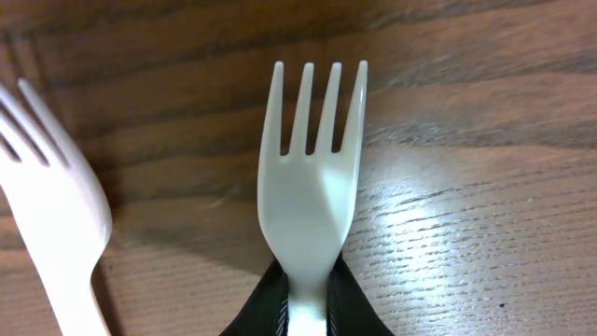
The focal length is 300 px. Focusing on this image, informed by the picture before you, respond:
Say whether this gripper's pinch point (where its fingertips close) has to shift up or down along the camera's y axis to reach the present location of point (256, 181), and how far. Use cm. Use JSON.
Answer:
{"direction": "up", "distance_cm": 3.0}

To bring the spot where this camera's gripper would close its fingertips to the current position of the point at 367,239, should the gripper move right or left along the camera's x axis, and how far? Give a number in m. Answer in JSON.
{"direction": "right", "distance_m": 0.021}

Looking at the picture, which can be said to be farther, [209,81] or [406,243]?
[406,243]

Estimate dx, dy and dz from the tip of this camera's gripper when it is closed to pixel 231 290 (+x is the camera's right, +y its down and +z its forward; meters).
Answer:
(-0.022, 0.008, 0.007)

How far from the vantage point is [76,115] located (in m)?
0.076

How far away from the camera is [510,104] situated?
7.4cm

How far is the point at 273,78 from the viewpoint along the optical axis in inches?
2.79

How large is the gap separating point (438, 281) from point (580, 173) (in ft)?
0.166

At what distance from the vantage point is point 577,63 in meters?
0.070

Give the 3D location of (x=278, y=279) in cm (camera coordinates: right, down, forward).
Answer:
(-0.6, 2.9, 7.9)

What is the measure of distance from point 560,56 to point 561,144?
23mm

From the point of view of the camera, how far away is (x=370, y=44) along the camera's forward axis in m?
0.068

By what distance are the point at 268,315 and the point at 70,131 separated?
68 millimetres

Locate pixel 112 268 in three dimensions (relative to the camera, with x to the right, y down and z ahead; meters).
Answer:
(-0.062, 0.033, 0.099)

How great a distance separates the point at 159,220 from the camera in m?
0.089

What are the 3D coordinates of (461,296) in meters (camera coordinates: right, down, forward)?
(0.055, 0.044, 0.102)

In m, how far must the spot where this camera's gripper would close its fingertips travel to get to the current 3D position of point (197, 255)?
0.032

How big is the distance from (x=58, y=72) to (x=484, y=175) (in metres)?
0.111

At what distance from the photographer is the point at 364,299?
68mm

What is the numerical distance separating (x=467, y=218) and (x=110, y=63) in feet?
0.339

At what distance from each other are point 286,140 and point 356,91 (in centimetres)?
2.1

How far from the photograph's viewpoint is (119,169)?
3.23 inches

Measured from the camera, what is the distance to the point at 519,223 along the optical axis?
0.089 metres
